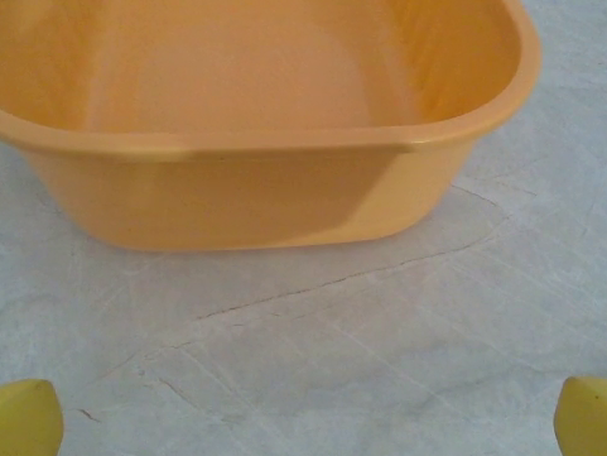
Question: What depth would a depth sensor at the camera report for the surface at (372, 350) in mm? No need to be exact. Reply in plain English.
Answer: The camera is 153 millimetres from the surface at (372, 350).

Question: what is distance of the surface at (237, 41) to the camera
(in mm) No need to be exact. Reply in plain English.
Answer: It's about 236 millimetres away.

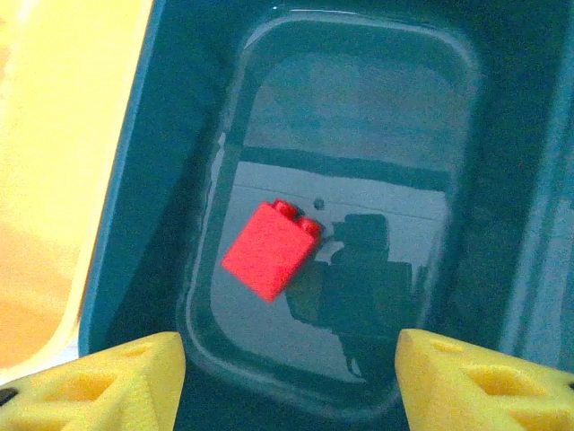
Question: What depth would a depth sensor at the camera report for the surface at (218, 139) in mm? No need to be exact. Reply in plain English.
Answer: The camera is 207 millimetres from the surface at (218, 139).

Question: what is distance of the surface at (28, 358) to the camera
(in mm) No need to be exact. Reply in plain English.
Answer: It's about 158 millimetres away.

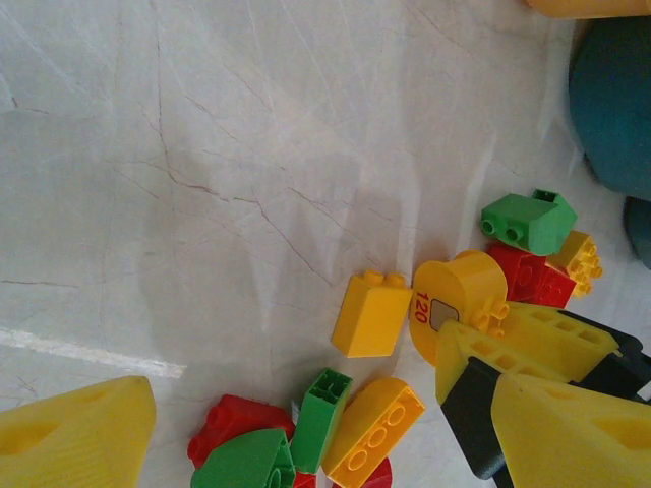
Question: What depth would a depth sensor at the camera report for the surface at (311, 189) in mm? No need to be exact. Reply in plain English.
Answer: The camera is 174 millimetres from the surface at (311, 189).

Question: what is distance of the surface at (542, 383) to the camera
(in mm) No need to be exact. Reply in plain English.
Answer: It's about 82 millimetres away.

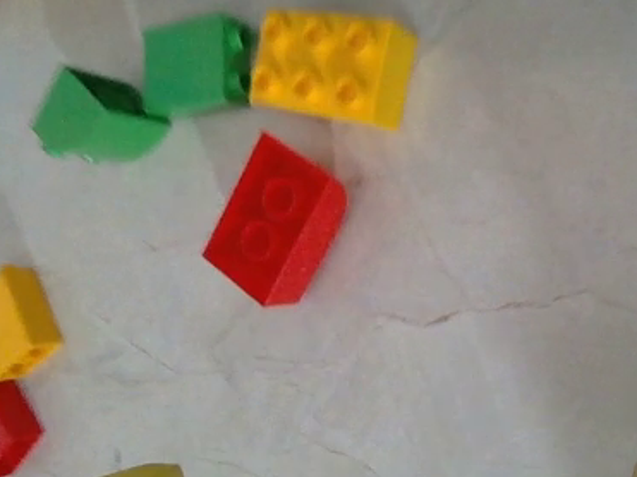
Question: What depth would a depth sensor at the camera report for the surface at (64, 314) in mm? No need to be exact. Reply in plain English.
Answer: The camera is 305 millimetres from the surface at (64, 314).

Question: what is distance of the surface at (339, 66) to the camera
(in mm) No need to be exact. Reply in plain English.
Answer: It's about 208 millimetres away.

